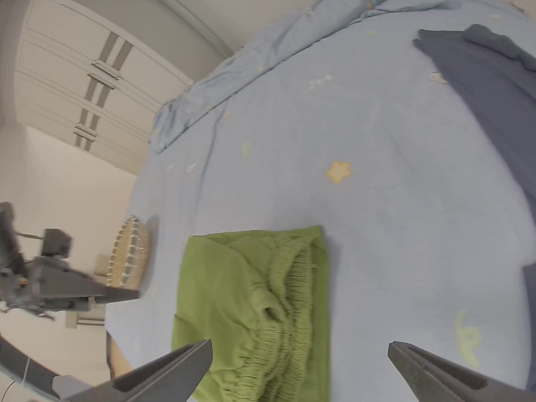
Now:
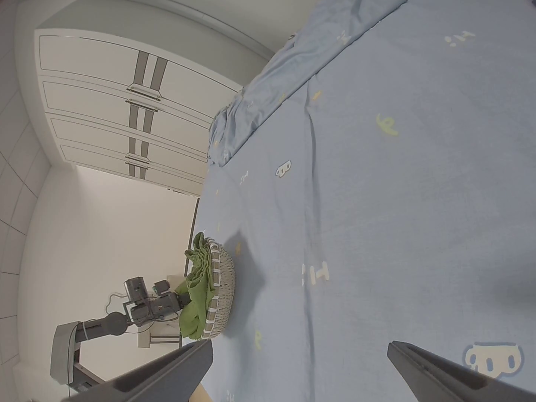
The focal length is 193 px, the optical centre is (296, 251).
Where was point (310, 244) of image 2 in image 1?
[189, 223]
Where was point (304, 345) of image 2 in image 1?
[176, 290]
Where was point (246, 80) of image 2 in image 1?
[196, 77]
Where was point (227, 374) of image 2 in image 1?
[135, 328]
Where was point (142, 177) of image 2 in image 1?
[86, 148]
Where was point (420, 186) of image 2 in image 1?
[243, 190]
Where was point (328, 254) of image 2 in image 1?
[195, 229]
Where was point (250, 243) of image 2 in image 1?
[160, 221]
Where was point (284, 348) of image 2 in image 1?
[166, 295]
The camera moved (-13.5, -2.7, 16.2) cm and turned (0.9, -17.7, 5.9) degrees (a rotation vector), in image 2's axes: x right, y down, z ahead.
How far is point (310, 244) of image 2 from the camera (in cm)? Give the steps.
Match in image 1: (189, 223)
Lens distortion: too large to triangulate
Depth by eye ≈ 29.5 cm
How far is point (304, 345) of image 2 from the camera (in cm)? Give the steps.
Match in image 1: (176, 290)
Lens distortion: too large to triangulate
Depth by eye ≈ 26.5 cm
